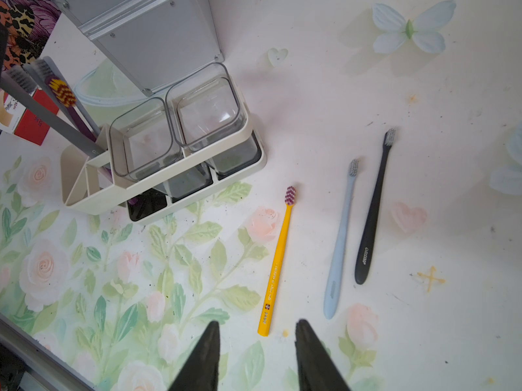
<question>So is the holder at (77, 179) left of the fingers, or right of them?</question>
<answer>The lateral correction needed for the holder at (77, 179) is to the left.</answer>
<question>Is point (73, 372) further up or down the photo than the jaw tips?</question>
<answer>Point (73, 372) is further down in the photo.</answer>
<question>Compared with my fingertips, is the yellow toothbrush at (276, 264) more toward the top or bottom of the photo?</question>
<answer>The yellow toothbrush at (276, 264) is nearer the top of the photo than the fingertips.</answer>
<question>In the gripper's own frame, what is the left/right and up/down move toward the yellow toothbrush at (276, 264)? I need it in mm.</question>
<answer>The alignment correction needed for the yellow toothbrush at (276, 264) in the gripper's own frame is 24 mm to the right and 102 mm down.</answer>
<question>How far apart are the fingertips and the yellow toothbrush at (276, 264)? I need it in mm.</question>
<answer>The Euclidean distance from the gripper fingertips to the yellow toothbrush at (276, 264) is 189 mm.</answer>
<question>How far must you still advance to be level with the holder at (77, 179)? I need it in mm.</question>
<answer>Ignoring sideways offset, the holder at (77, 179) is ahead of the fingertips along the tool axis by 173 mm.</answer>
